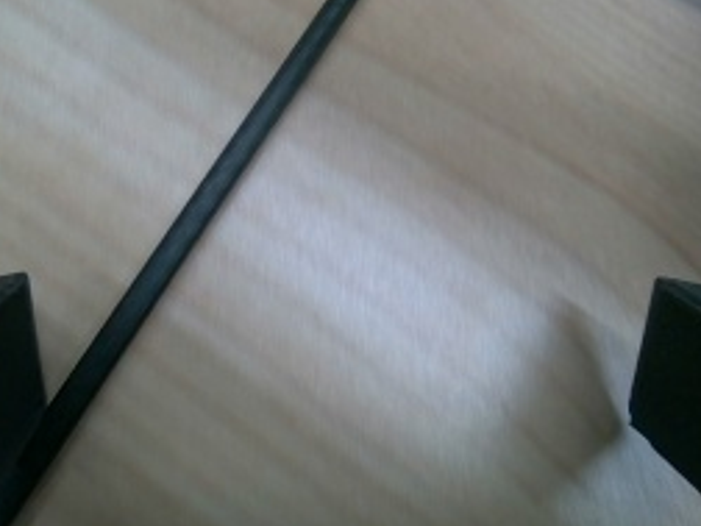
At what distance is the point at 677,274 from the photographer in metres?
0.112

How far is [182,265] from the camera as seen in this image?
9.8 cm

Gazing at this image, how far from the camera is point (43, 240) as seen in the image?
9.6 centimetres

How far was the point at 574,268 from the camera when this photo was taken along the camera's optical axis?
0.109m

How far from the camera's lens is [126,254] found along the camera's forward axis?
0.320 feet

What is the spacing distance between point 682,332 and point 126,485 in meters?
0.080

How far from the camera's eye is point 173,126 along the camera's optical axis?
4.10 inches

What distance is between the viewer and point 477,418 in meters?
0.100

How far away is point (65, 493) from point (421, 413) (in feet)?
0.186

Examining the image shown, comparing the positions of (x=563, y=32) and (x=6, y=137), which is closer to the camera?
(x=6, y=137)

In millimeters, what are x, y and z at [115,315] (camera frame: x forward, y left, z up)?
(94, 38, -9)

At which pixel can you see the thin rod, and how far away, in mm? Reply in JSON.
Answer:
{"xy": [235, 162], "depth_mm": 104}

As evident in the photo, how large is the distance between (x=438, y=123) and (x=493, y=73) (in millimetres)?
15

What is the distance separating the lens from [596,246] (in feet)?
0.363

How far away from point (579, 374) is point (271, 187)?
0.060 metres

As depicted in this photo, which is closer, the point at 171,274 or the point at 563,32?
the point at 171,274

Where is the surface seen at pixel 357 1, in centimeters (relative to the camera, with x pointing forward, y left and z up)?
(11.5, -0.1, 5.0)
